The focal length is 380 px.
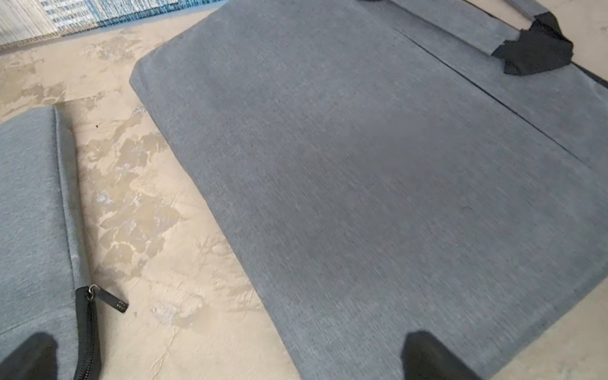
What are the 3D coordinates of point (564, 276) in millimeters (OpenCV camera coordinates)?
(156, 47, 277)

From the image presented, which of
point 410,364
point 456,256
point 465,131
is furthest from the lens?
point 465,131

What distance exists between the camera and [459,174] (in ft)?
1.010

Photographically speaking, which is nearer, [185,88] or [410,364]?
[410,364]

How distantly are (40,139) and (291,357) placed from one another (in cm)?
33.0

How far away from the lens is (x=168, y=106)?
35.8cm

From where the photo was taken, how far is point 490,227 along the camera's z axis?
0.292 metres

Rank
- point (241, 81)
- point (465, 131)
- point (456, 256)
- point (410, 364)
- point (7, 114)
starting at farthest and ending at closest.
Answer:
point (7, 114), point (241, 81), point (465, 131), point (456, 256), point (410, 364)

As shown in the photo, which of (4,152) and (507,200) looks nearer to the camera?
(507,200)

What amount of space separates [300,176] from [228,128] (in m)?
0.082

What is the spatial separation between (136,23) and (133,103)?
0.141 metres

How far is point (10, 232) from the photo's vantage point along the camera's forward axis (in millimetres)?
322

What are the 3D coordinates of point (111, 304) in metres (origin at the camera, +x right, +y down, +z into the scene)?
(-0.168, 0.093, 0.313)

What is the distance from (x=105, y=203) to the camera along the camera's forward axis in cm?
36.4

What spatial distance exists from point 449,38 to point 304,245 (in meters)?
0.216

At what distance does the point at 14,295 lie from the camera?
299 millimetres

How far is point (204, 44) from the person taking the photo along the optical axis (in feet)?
1.284

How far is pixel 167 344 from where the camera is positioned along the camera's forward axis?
0.306 metres

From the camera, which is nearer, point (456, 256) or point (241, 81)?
point (456, 256)

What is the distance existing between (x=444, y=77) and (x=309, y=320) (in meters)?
0.216

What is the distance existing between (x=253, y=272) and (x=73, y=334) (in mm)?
153

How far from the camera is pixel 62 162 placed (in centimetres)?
35.9

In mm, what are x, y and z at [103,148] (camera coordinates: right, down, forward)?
(-228, -43, 391)
